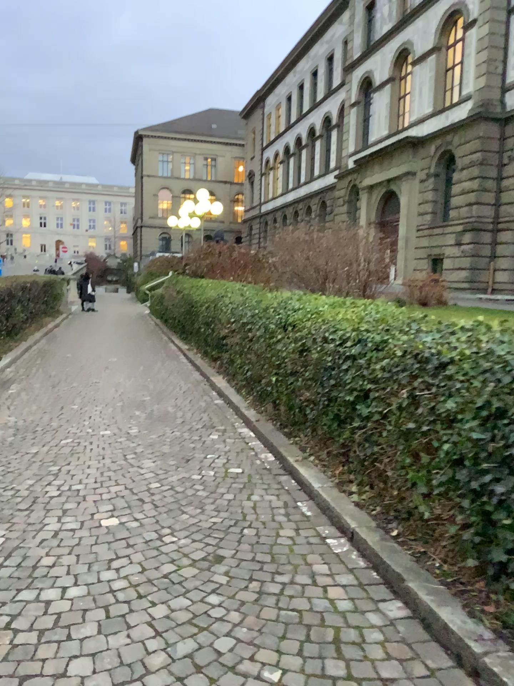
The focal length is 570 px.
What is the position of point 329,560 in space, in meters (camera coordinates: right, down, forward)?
(0.39, 1.18, 2.97)

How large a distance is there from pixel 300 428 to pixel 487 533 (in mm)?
2379

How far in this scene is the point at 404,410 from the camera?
342 centimetres

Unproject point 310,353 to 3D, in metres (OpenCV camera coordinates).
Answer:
(0.47, 0.16, 4.86)

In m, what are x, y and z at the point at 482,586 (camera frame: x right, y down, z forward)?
(1.01, 1.12, 2.54)

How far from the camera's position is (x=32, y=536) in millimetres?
3229

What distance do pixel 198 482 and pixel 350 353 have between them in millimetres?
1475

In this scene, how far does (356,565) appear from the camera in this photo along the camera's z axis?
293 centimetres

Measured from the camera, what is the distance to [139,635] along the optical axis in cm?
234

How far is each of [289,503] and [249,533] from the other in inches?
20.5

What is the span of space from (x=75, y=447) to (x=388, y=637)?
10.7 ft

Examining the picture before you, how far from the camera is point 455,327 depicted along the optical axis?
149 inches

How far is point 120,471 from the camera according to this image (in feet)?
14.0

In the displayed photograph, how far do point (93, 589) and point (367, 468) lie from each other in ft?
6.18

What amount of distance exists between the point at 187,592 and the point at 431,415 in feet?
5.20

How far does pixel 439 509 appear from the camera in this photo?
2.95m

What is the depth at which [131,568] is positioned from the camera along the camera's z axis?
2863 millimetres

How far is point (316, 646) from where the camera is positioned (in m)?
2.30
